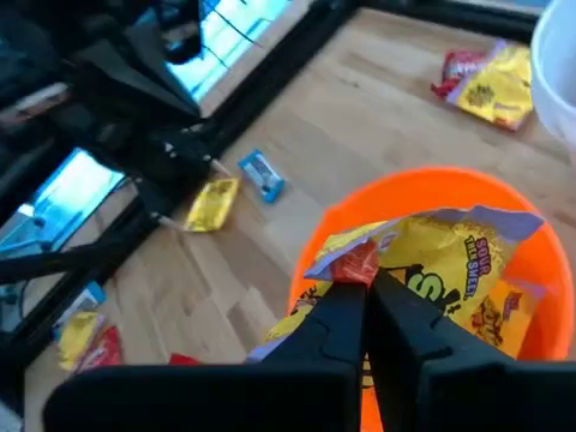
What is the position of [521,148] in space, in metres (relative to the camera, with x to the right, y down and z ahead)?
(0.198, -0.058, 0.310)

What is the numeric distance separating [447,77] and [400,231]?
34.0cm

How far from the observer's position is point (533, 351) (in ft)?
0.649

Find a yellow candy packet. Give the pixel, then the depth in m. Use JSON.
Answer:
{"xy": [455, 264], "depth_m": 0.107}

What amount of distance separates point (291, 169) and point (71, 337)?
36.6cm

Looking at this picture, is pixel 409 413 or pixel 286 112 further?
pixel 286 112

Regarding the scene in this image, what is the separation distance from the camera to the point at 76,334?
21.24 inches

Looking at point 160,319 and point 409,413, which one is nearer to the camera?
point 409,413

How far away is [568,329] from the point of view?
0.143 meters

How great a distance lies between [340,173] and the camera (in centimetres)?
42.1

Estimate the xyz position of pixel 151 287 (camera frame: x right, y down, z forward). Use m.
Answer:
(-0.174, 0.092, 0.524)

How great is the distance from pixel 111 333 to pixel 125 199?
0.235 meters

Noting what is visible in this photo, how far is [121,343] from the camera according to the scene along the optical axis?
50.2 cm

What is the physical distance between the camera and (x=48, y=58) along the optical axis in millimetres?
266

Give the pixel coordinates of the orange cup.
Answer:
[552, 307]

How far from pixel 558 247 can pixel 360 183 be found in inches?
9.81

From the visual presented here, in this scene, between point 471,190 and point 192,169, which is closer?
point 471,190

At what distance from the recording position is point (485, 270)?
0.109 meters

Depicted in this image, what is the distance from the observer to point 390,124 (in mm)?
412
